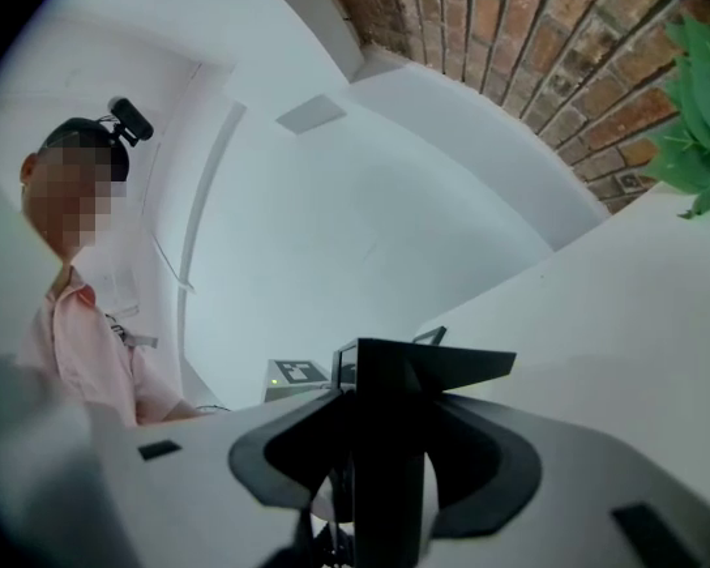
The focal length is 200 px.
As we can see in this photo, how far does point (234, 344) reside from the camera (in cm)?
119.7

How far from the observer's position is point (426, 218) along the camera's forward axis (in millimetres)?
616

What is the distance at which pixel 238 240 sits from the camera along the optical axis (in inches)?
38.25

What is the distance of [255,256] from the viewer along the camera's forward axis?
37.21 inches

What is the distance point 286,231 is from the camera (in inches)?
33.18

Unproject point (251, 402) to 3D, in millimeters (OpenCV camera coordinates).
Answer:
(-826, 903, 1323)

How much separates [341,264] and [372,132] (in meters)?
0.508

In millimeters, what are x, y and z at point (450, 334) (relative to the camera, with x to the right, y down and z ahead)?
(191, 102, 357)

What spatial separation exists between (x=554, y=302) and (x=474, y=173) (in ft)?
1.362

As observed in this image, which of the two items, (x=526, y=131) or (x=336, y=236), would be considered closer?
(x=526, y=131)

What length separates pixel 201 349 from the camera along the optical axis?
1433 mm

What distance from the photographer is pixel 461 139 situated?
403 millimetres

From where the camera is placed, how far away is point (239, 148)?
0.860m

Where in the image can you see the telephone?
(396, 447)

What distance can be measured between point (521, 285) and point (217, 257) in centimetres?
136.5

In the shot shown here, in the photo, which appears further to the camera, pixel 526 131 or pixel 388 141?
pixel 388 141

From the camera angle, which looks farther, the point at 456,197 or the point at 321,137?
the point at 321,137

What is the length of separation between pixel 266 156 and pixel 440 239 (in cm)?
85.1
